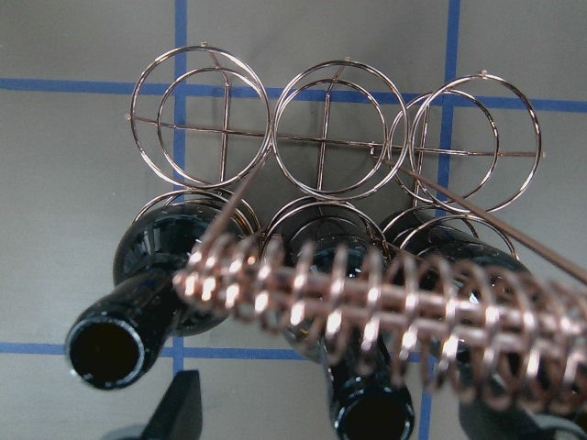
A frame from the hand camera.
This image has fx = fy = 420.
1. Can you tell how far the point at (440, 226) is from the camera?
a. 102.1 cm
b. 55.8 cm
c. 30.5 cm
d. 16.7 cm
c
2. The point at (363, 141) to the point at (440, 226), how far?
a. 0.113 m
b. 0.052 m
a
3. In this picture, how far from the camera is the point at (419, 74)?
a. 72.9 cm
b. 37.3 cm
b
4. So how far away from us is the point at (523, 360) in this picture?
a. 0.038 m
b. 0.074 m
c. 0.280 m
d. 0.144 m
d
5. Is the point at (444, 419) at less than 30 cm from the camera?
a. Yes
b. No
b
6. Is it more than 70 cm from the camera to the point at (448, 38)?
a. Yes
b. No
b
